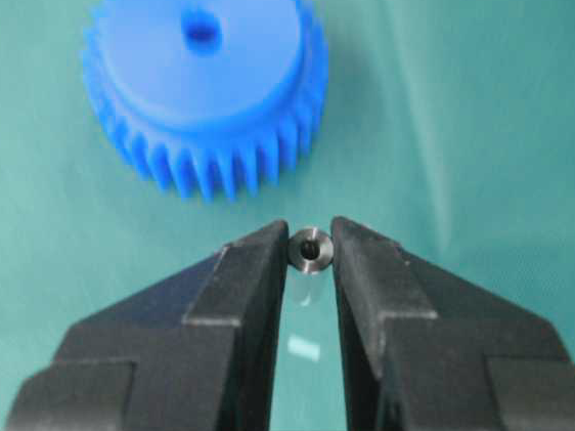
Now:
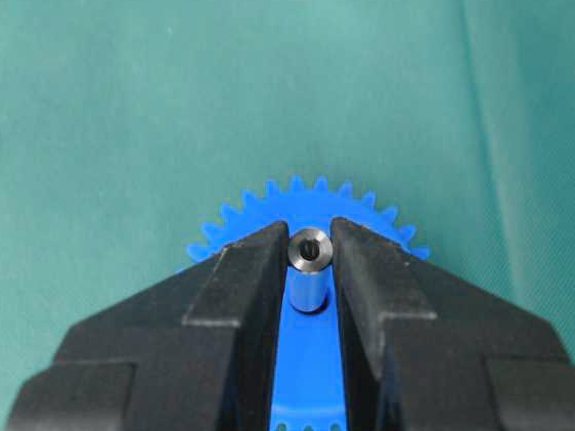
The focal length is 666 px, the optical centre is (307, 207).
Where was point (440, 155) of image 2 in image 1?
out of view
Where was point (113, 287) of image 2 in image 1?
[41, 55]
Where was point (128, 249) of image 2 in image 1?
[54, 25]
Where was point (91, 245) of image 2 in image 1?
[20, 26]
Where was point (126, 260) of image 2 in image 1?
[52, 34]
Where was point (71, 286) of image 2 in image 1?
[3, 59]
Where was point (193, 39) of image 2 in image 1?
out of view
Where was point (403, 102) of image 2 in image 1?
out of view
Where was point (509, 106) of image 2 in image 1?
out of view
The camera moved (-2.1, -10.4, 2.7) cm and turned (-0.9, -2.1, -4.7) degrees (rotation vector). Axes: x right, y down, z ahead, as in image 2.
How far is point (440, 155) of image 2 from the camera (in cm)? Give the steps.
In image 1: out of view, so can't triangulate
Estimated depth ≈ 26.8 cm
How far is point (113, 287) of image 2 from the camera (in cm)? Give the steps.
In image 1: (41, 55)
Lens distortion: small
Without the rotation = (41, 55) rotated by (0.9, 2.1, 4.7) degrees = (81, 26)
Shift in y = 26 - 287 = -261 px
Pixels from centre = 26 - 207 = -181 px
Depth = (focal length · move down - pixels from centre · move ahead) / shift = (666 · (-10.4) - (-181) · 2.7) / (-261) = (-6926.4 - (-488.7)) / (-261) = -6437.7 / (-261) = 24.7 cm
